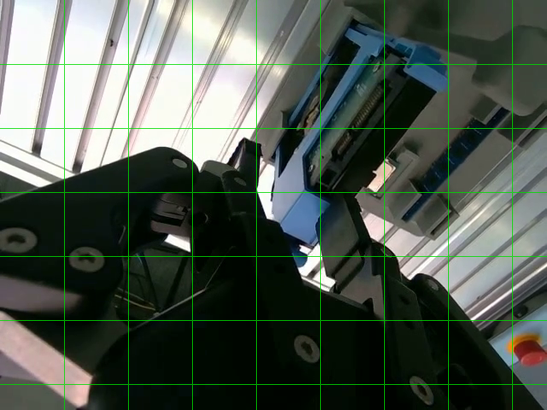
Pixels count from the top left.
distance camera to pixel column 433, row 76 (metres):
0.127
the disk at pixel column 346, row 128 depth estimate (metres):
0.153
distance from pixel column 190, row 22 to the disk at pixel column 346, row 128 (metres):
0.187
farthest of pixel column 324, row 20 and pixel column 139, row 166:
pixel column 324, row 20
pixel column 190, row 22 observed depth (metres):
0.267
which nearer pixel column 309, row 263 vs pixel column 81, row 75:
pixel column 81, row 75
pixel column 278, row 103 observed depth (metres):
0.296
